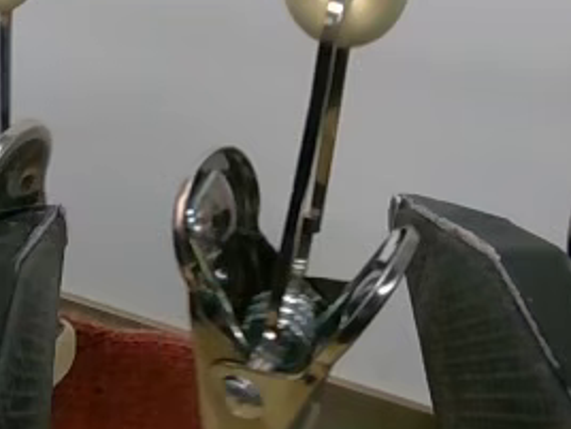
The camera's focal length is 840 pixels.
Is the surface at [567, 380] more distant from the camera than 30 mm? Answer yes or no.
Yes.
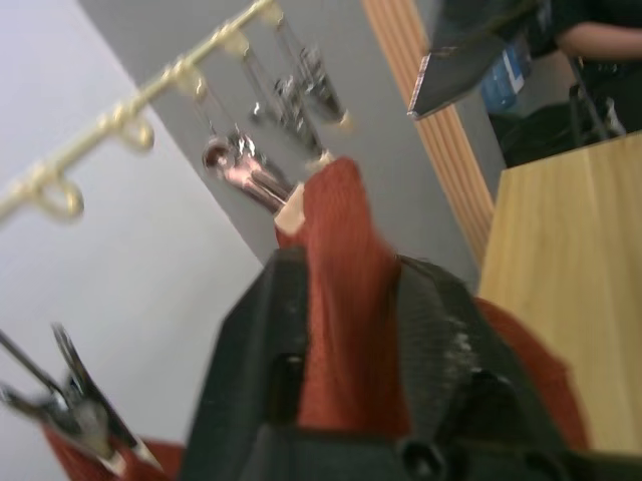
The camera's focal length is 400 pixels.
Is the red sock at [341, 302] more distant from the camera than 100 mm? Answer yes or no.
No.
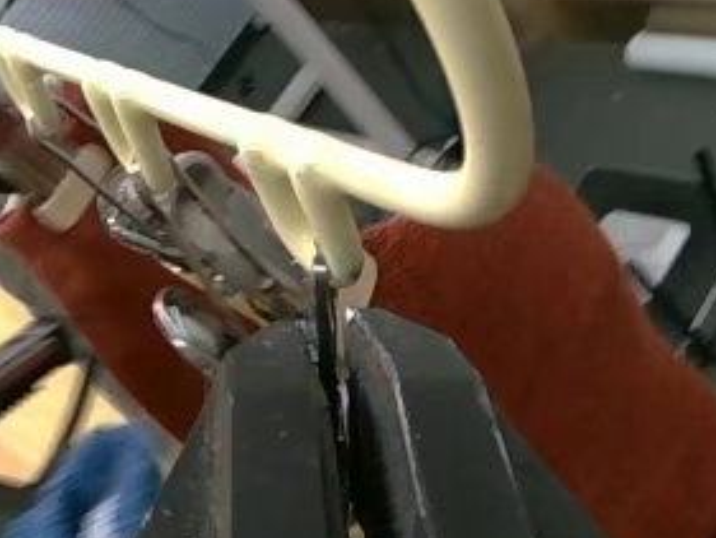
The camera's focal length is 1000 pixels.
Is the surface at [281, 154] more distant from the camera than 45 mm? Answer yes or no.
Yes.
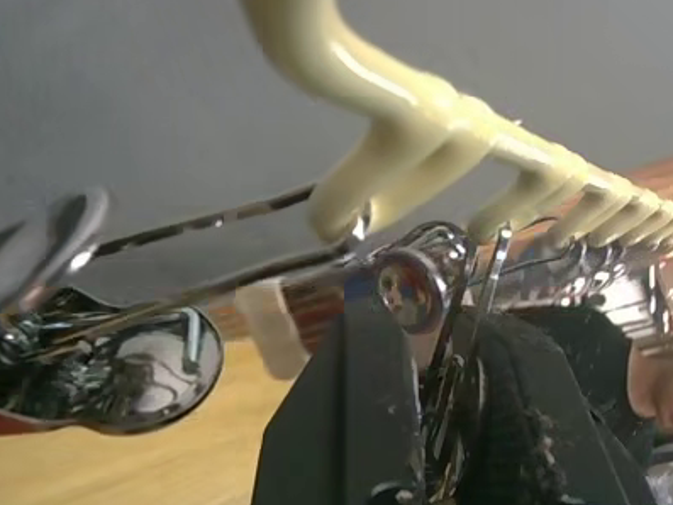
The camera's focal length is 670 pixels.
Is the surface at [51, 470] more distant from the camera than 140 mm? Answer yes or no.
Yes.
